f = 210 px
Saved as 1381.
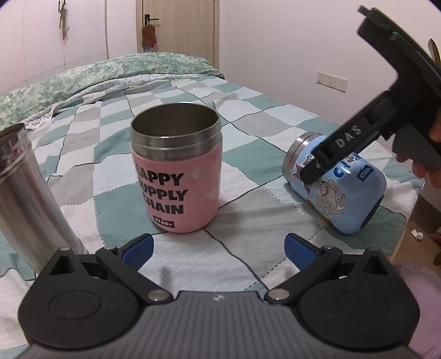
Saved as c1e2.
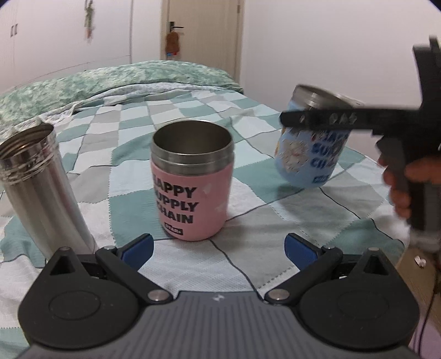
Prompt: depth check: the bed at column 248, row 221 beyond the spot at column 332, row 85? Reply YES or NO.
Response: NO

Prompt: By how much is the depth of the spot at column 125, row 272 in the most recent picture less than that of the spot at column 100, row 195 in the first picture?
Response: 17.4 cm

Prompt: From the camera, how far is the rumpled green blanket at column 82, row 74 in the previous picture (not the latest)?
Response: approximately 65.0 cm

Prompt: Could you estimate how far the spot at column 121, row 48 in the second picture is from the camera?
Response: approximately 147.1 cm

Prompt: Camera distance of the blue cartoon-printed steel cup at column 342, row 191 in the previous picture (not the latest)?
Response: approximately 17.1 cm

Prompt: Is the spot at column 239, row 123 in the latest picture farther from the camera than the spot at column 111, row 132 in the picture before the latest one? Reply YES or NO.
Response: YES

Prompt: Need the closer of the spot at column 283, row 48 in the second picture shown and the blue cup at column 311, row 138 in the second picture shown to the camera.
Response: the blue cup at column 311, row 138 in the second picture shown

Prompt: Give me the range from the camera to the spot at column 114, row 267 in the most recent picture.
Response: approximately 7.5 cm

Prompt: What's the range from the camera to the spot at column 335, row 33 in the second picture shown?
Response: approximately 102.6 cm

